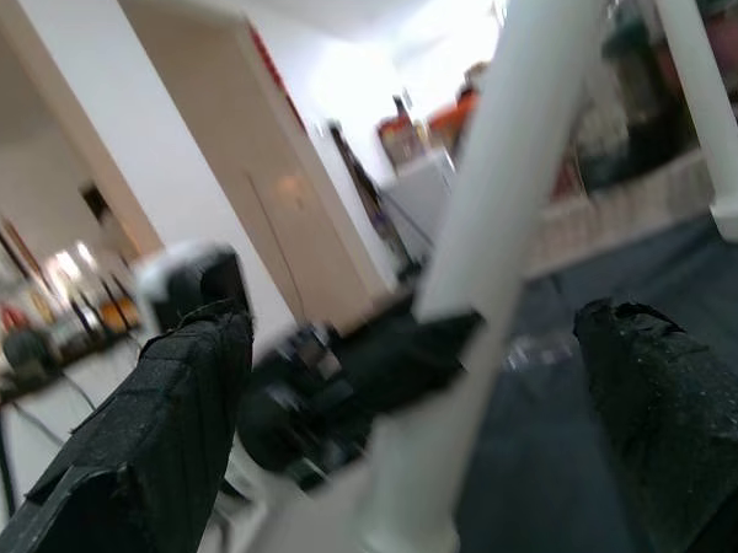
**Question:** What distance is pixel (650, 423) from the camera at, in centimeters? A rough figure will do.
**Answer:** ~8 centimeters

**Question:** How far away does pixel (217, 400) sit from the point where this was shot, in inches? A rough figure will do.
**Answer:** ~3 inches

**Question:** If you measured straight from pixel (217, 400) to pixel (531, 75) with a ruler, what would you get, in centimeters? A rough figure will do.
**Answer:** ~16 centimeters

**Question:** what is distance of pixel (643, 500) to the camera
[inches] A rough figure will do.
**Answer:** ~3 inches

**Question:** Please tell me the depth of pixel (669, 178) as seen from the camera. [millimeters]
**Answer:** ~909 millimeters

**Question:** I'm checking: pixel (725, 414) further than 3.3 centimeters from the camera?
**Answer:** yep

